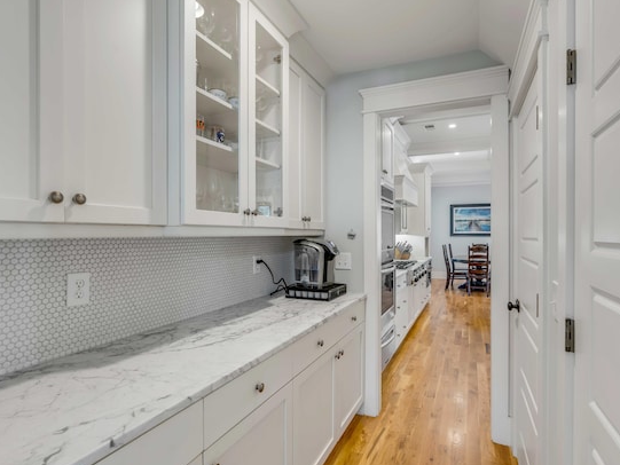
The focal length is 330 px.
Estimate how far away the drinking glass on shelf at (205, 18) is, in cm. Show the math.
Opposite edges: (202, 5), (204, 35)
Physical span ≈ 12.2 cm
Span in pixels = √((204 - 202)² + (35 - 5)²) = 30 px
Depth = focal length · physical span / span in pixels = 330 · 12.2 / 30 = 134.2 cm
